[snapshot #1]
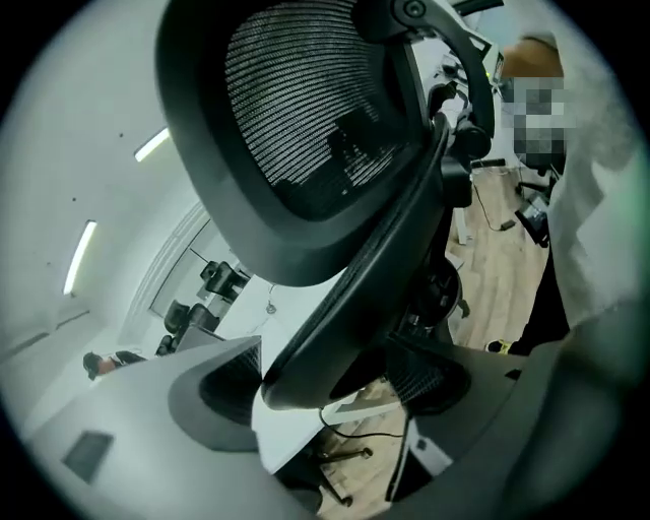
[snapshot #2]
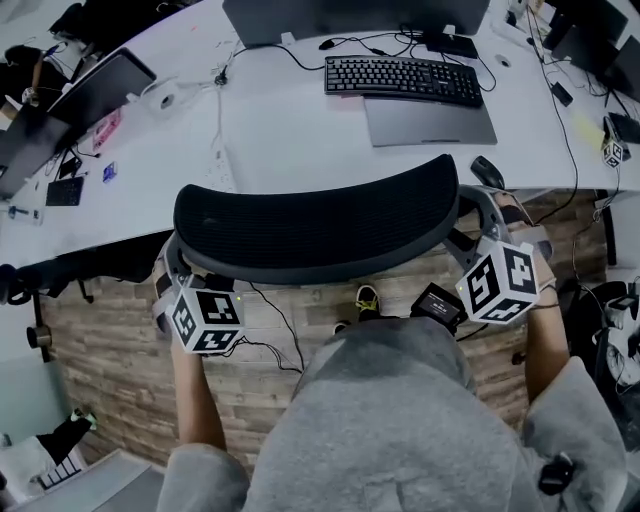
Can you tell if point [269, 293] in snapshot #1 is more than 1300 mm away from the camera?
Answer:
no
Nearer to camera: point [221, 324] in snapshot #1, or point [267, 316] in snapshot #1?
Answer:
point [267, 316] in snapshot #1
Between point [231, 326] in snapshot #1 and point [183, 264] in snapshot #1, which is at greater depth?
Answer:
point [183, 264] in snapshot #1
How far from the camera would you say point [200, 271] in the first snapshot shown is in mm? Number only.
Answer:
2811
